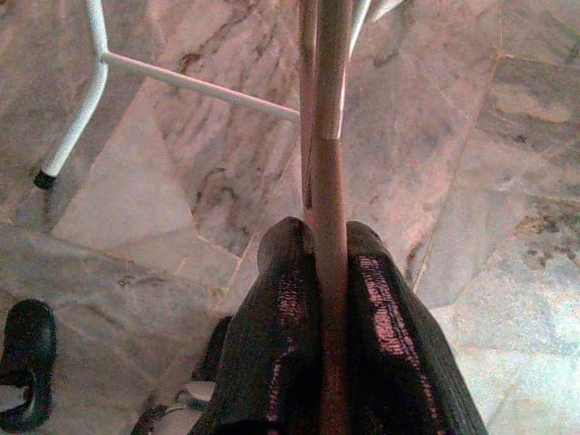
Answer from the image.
The estimated depth of the surface at (442, 104) from the camera is 75.7 centimeters.
The estimated depth of the surface at (515, 47) from the camera is 81.0 centimeters.
The estimated depth of the surface at (275, 212) from the camera is 67.5 centimeters.
The estimated depth of the surface at (175, 172) from the camera is 66.9 centimeters.
The estimated depth of the surface at (49, 379) from the camera is 58.7 centimeters.
The estimated depth of the surface at (541, 366) from the camera is 69.0 centimeters.
The distance from the surface at (541, 366) to the surface at (275, 212) is 58.2 centimeters.
Along the camera's viewing axis, the surface at (15, 158) is 64.3 centimeters out.
